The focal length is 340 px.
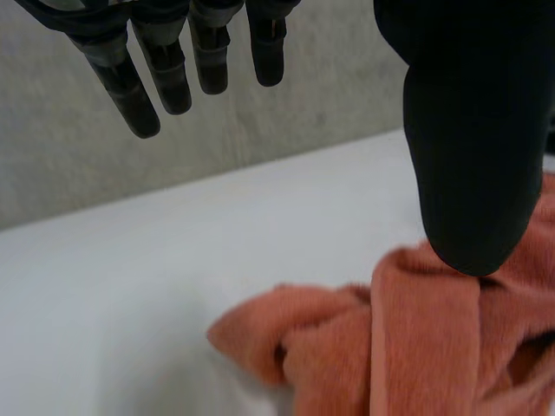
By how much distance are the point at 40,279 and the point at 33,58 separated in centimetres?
35.8

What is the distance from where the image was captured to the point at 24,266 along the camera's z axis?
1.552ft

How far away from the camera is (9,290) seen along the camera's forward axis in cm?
42.2

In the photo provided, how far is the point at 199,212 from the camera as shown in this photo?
58.4cm

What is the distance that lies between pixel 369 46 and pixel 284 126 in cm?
27.8

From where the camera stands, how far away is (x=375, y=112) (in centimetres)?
85.9

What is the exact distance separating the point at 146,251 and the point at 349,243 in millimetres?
286

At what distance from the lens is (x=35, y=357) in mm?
318

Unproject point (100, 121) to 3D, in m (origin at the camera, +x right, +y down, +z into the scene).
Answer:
(-0.321, -0.161, 0.609)

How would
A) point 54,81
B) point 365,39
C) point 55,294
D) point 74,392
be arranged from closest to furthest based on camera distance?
point 74,392 → point 55,294 → point 54,81 → point 365,39

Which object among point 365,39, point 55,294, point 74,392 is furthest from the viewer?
point 365,39

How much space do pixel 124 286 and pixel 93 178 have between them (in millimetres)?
314

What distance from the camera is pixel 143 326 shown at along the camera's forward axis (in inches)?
13.76

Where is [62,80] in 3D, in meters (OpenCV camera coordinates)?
(-0.360, -0.219, 0.564)

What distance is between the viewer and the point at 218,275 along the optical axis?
0.421m

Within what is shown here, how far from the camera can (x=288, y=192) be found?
621mm

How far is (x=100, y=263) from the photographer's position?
0.465m

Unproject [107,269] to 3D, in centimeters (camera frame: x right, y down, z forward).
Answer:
(-22.5, 7.8, 44.8)

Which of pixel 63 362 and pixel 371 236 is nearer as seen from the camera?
pixel 63 362

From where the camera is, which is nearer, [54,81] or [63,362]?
[63,362]

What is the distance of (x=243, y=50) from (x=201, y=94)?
12.0 centimetres

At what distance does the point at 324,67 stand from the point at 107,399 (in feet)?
2.356

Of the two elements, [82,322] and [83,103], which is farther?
[83,103]
